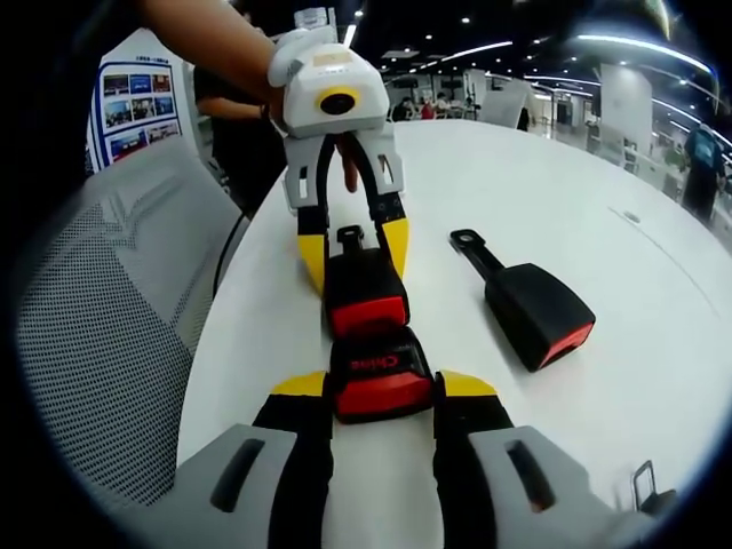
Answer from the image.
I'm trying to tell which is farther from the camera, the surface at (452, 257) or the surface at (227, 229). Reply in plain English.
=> Comparing the surface at (227, 229) and the surface at (452, 257), the more distant object is the surface at (227, 229).
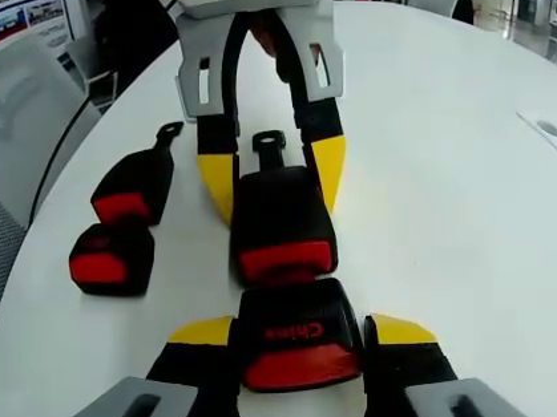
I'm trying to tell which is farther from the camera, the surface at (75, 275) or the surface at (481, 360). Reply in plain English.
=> Comparing the surface at (481, 360) and the surface at (75, 275), the more distant object is the surface at (75, 275).
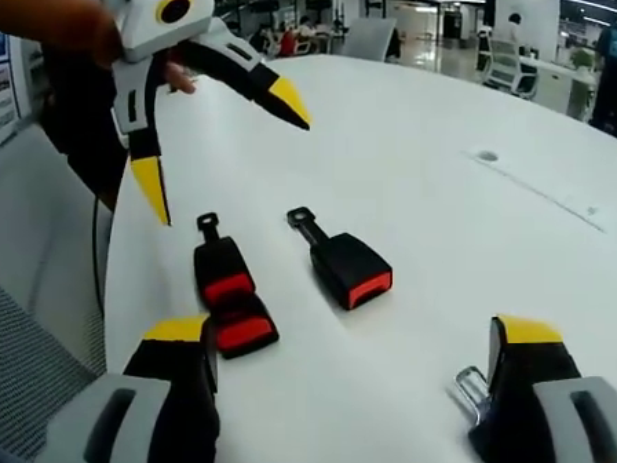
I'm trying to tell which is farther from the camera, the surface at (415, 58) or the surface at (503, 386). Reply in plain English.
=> Comparing the surface at (503, 386) and the surface at (415, 58), the more distant object is the surface at (415, 58).
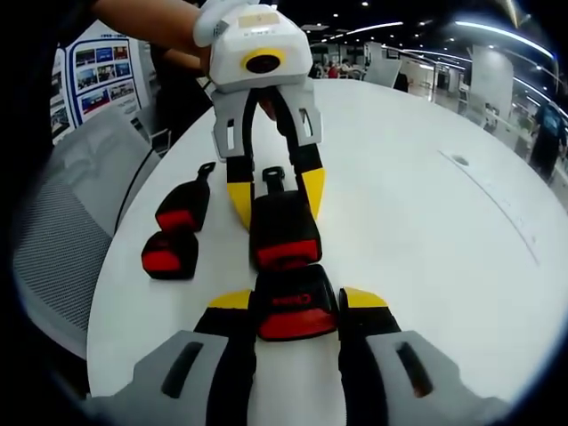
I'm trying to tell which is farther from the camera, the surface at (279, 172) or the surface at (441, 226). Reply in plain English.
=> Comparing the surface at (441, 226) and the surface at (279, 172), the more distant object is the surface at (279, 172).
